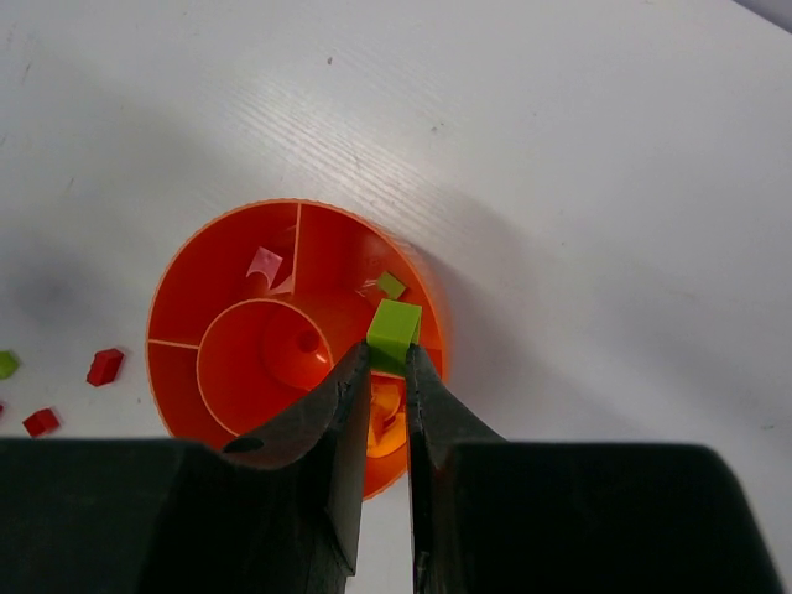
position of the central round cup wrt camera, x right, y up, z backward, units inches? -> (-3.0, -1.3, -9.4)
